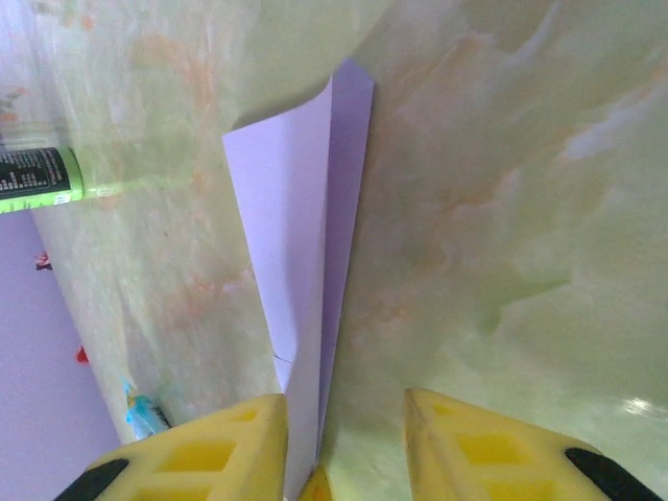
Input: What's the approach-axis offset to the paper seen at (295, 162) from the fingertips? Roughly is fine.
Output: 8 centimeters
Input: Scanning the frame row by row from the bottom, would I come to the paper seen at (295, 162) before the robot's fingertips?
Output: no
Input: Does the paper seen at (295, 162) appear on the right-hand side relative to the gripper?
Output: no
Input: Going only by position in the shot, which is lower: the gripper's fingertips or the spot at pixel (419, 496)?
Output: the spot at pixel (419, 496)
